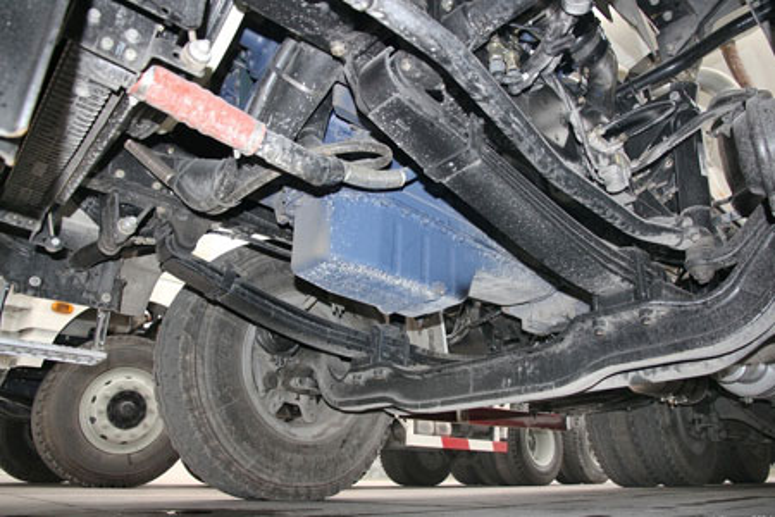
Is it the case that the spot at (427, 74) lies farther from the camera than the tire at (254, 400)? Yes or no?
No.

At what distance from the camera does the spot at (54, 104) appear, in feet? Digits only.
5.5

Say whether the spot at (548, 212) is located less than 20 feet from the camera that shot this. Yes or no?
Yes.

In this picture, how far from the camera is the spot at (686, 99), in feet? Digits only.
7.3

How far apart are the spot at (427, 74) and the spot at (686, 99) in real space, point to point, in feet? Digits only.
3.0

